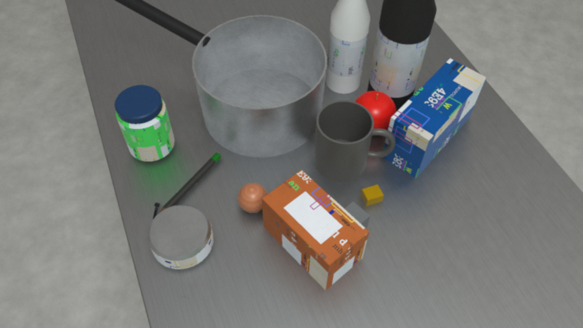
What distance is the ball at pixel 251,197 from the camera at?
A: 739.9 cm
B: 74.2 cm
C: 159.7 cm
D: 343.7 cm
B
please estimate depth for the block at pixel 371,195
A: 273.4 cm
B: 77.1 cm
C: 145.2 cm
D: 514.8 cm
B
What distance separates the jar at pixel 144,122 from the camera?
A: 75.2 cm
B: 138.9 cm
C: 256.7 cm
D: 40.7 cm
A
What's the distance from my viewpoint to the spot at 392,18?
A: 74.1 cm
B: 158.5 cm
A
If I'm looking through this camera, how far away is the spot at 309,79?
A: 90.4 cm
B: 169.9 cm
A
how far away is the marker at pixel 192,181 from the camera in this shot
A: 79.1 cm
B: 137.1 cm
A
